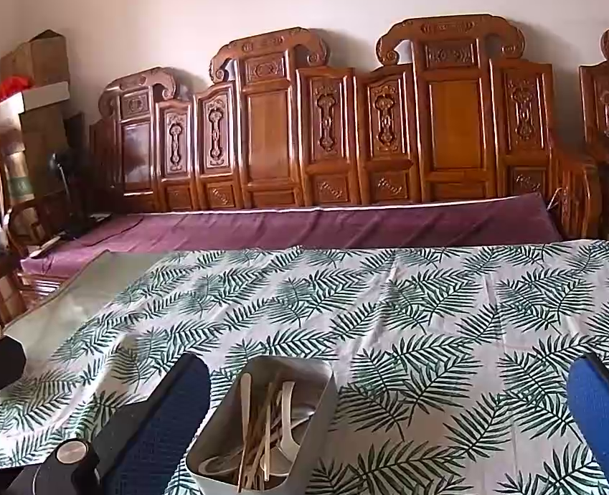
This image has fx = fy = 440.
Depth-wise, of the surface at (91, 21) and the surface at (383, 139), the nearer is the surface at (383, 139).
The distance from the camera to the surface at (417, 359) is 0.59 meters.
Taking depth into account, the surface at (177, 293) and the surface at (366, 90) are 1.01 meters apart.
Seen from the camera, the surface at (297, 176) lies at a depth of 1.67 meters.
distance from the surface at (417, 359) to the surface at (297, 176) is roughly 1.17 meters
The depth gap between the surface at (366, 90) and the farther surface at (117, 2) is 0.29 meters.
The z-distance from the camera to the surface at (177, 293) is 0.92 meters.
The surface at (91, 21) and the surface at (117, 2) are 0.21 meters apart.
